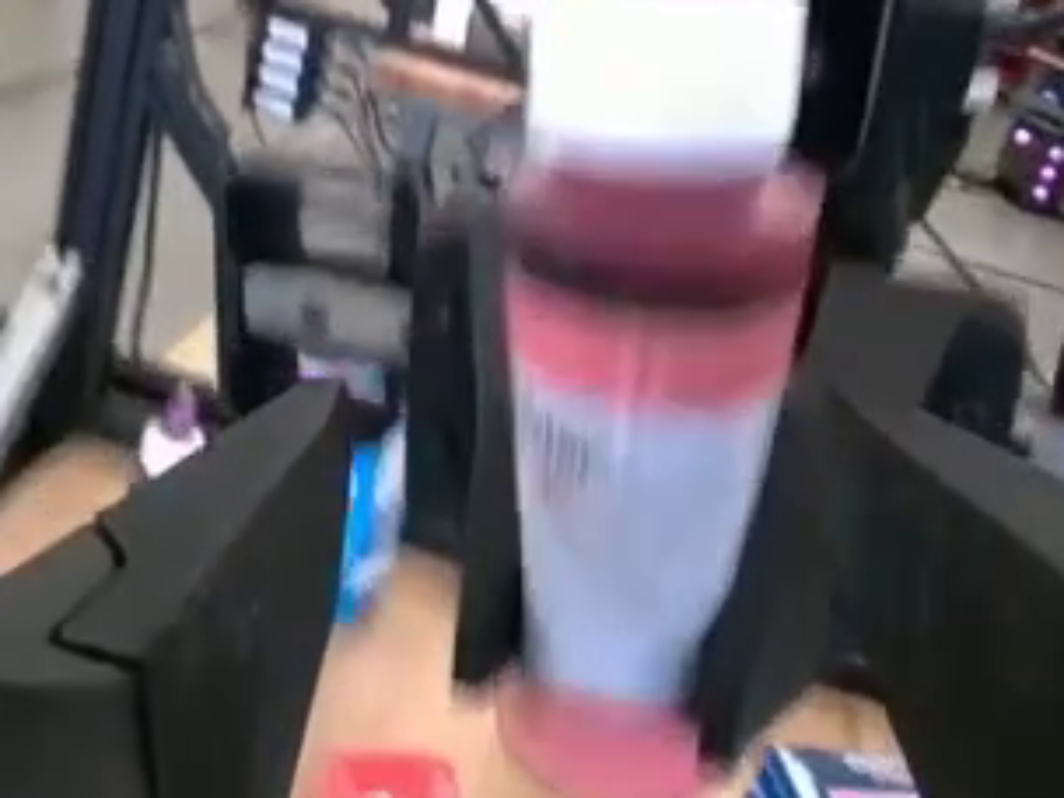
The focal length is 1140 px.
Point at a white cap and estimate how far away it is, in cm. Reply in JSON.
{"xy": [670, 54], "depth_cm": 11.2}
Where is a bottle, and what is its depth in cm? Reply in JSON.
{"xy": [659, 194], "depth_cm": 11.5}
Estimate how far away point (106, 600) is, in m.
0.06
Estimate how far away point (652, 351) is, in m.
0.12
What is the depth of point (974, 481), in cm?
8.2
